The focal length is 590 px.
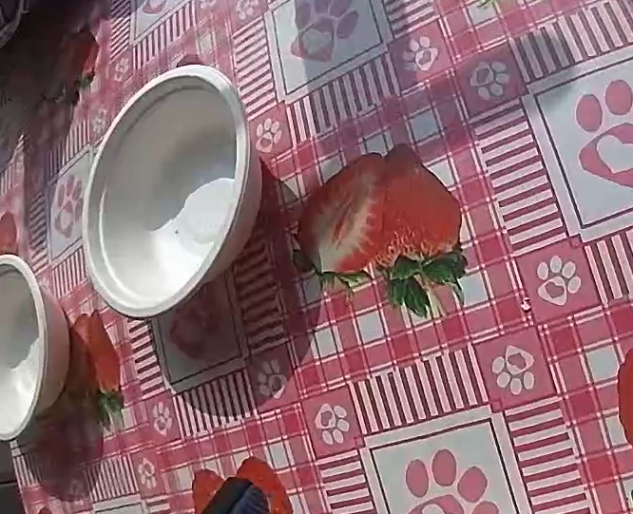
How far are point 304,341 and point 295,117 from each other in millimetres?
108

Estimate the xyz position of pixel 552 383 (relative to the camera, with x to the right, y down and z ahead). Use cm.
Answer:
(8.5, 4.6, 19.8)

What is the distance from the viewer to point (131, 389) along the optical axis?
0.332m

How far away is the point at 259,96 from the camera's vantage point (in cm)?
30.1

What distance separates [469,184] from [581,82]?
0.202 ft

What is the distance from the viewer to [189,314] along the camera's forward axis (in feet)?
1.011

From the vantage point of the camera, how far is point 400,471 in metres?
0.228

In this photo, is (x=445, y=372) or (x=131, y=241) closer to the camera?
(x=445, y=372)

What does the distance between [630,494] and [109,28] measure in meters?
0.446

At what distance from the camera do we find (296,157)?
0.920 ft

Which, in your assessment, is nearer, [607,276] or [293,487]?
[607,276]

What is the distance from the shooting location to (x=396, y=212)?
0.802ft

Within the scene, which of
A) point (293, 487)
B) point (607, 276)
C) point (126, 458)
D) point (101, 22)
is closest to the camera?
point (607, 276)

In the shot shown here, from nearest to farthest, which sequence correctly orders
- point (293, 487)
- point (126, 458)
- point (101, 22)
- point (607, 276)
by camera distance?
point (607, 276)
point (293, 487)
point (126, 458)
point (101, 22)

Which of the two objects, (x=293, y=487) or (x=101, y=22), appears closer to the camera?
(x=293, y=487)

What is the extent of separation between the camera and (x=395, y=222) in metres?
0.244

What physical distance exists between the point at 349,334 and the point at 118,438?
18.1 centimetres

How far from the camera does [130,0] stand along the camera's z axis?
401 mm

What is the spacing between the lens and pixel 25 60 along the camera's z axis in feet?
1.620

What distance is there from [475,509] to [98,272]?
0.212 metres

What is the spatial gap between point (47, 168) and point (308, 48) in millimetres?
251

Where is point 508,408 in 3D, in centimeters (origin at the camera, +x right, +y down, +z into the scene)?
(7.1, 5.7, 20.6)

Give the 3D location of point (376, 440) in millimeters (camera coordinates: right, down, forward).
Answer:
(24, 76, 236)
